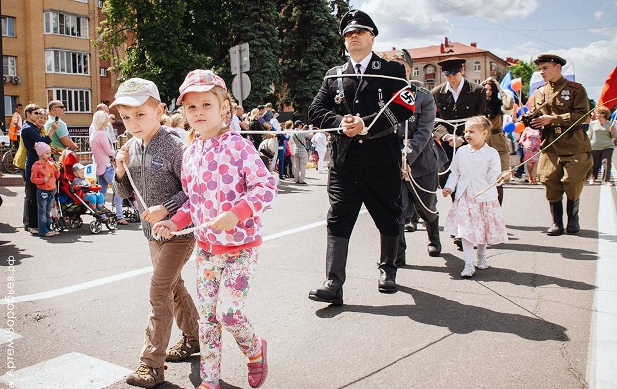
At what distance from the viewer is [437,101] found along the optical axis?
25.3 ft

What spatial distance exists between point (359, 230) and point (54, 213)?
479cm

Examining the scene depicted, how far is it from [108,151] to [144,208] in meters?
6.81

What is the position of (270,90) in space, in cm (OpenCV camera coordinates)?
(-263, -710, 3838)

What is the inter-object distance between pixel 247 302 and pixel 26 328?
1.74 metres

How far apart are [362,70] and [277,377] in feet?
8.70

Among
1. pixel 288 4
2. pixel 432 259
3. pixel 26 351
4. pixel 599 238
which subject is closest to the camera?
pixel 26 351

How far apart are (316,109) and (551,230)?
4.80 meters

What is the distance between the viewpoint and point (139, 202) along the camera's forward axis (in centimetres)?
347

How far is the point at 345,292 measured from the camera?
5.22m

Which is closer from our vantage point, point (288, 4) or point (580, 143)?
point (580, 143)

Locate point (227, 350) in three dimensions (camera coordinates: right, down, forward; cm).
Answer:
(-56, 108, 386)

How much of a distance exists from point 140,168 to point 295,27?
41.1 metres

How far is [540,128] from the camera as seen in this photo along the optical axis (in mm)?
8250

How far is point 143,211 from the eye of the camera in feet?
11.0

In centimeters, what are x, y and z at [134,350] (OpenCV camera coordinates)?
(-120, 107, 385)

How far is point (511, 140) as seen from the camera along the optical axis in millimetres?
18406

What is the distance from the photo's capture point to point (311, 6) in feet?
137

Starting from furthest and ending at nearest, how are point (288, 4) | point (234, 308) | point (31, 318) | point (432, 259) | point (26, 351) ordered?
point (288, 4)
point (432, 259)
point (31, 318)
point (26, 351)
point (234, 308)

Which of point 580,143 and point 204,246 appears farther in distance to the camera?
point 580,143

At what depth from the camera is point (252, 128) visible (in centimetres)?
1515

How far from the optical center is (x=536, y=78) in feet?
42.4

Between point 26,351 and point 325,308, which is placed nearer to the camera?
point 26,351
